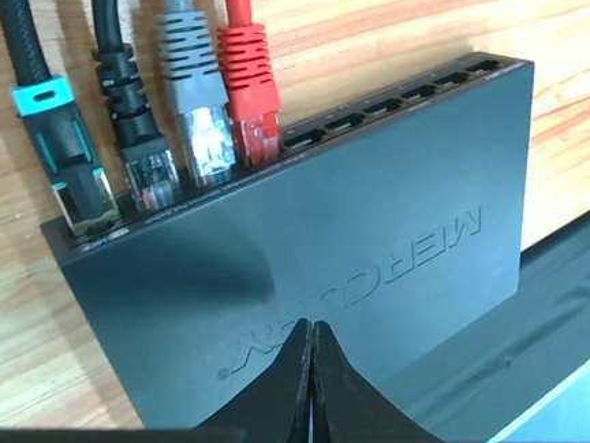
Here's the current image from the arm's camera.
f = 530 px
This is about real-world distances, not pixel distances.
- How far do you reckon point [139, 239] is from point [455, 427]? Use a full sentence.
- In the real scene, point [139, 239] and point [455, 427] are separated by 0.228 meters, point to point.
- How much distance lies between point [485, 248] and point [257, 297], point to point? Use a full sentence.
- Taking depth into account, point [485, 248] and point [257, 297] are 0.097 meters apart.
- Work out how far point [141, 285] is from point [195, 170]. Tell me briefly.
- distance from point [141, 285] to point [195, 170] is roughly 0.031 meters
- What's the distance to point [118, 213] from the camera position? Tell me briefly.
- Point [118, 213] has a depth from the camera of 0.129 meters.
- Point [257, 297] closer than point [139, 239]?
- No.
